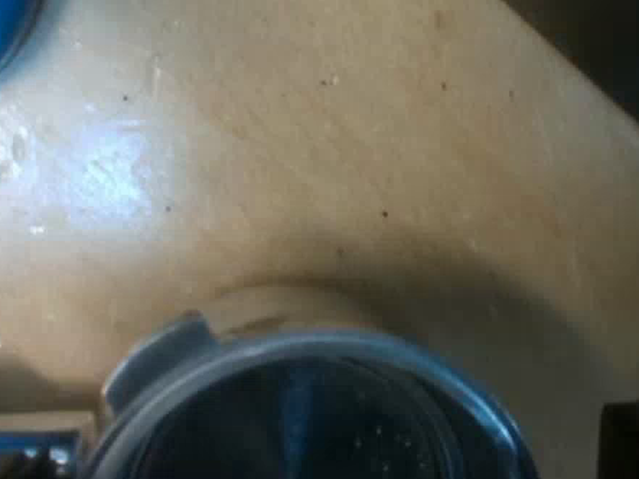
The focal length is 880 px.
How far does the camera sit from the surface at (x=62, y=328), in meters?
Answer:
0.134 meters
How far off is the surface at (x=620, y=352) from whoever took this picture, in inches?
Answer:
5.7 inches
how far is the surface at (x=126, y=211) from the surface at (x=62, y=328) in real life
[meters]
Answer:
0.021 meters
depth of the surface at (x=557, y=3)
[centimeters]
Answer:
13.0 centimeters
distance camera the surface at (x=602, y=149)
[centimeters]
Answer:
13.6 centimeters
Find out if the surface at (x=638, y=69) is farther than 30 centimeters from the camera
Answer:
no
